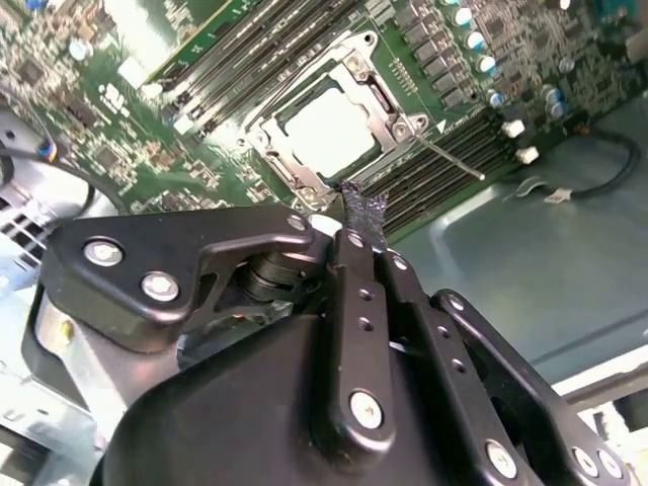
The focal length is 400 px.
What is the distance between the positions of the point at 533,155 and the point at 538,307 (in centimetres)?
9.8

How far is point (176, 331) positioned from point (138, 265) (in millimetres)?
14

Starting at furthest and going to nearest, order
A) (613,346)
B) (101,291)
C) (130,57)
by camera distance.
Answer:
(130,57) → (613,346) → (101,291)

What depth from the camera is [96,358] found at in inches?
2.61

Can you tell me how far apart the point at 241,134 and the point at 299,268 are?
0.156 metres

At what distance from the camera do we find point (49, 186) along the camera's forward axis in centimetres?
27.6

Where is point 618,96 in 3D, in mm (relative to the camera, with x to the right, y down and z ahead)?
(172, -84, 231)

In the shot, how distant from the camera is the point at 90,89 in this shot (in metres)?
0.229

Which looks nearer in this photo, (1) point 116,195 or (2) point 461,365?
(2) point 461,365

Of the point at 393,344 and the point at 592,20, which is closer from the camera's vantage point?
the point at 393,344

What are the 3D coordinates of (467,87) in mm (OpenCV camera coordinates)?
(83, -88, 228)

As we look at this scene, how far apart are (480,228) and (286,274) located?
17.3cm

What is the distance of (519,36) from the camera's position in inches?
8.46

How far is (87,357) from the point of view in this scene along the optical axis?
68mm

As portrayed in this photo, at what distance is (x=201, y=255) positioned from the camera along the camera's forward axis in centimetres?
8.5

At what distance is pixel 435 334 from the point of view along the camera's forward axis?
0.293ft

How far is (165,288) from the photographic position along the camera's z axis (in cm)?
7.1
